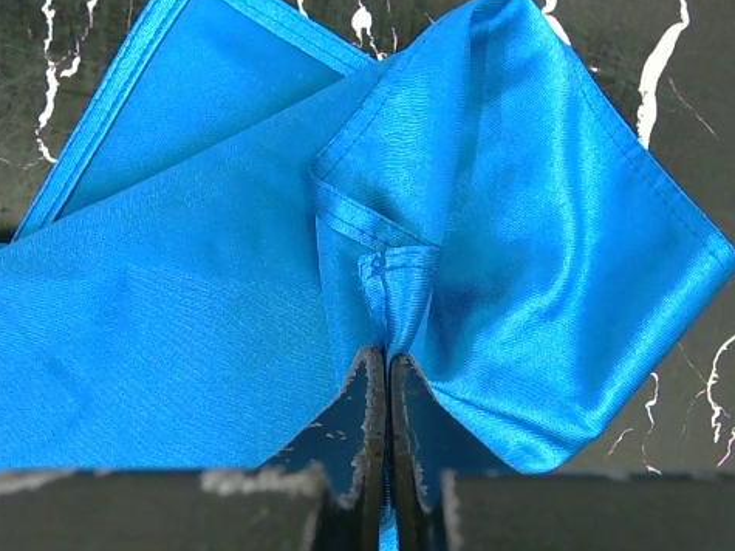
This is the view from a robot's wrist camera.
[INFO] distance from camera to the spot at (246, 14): 18.1 cm.
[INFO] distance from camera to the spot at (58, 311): 17.7 cm.
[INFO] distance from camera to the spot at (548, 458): 17.1 cm.
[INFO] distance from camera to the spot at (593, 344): 17.0 cm.
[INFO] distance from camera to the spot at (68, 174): 18.7 cm.
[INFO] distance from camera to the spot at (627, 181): 17.7 cm.
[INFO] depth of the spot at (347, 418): 10.0 cm.
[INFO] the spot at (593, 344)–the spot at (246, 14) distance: 13.9 cm.
